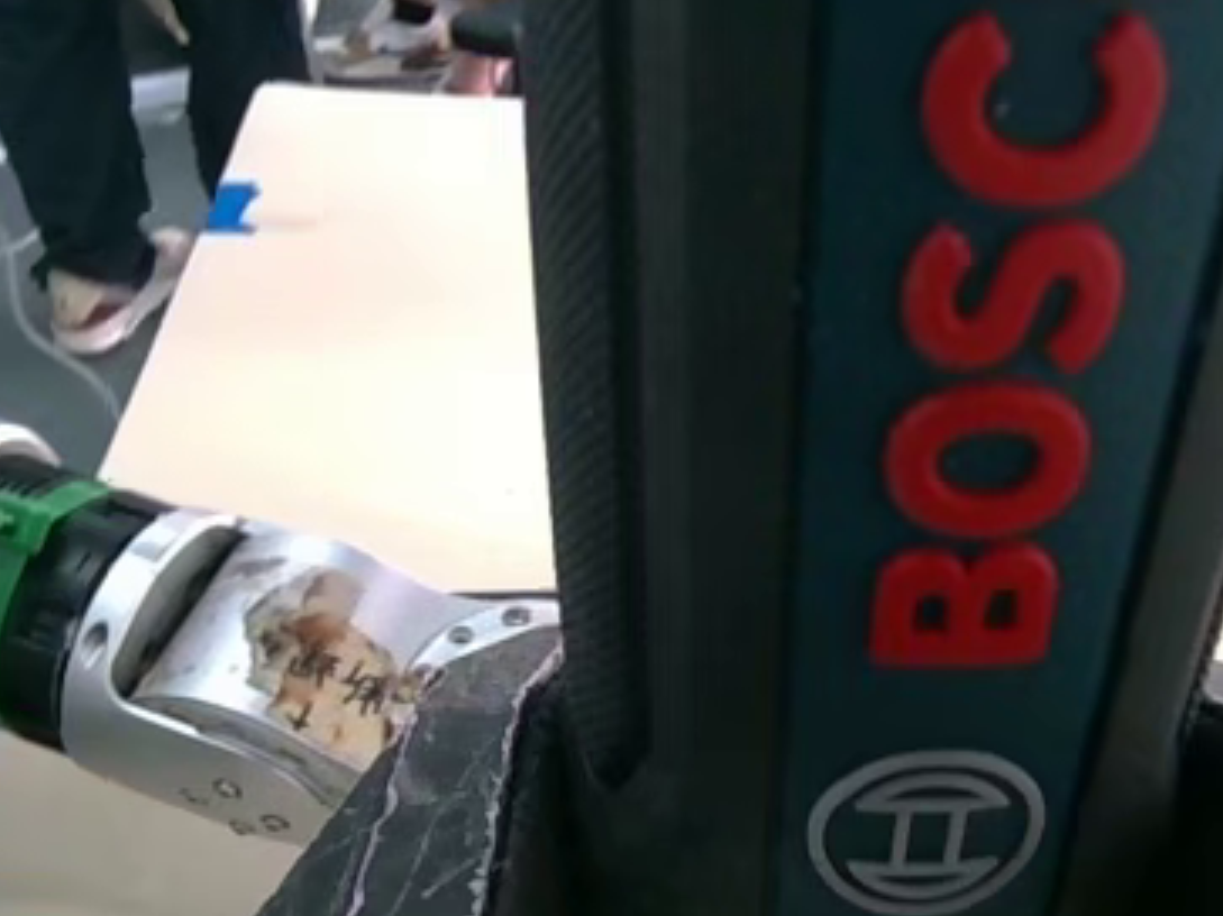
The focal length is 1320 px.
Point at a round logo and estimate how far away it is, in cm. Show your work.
Location: (924, 833)
Opposite edges: (810, 835), (1039, 835)
Size in pixels = 1039 - 810 = 229 px
True size ≈ 1.2 cm
Distance = focal length * true size / size in pixels = 1320 * 1.2 / 229 = 6.9 cm
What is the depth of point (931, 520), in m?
0.06
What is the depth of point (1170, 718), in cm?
6.8
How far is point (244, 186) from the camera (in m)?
0.57
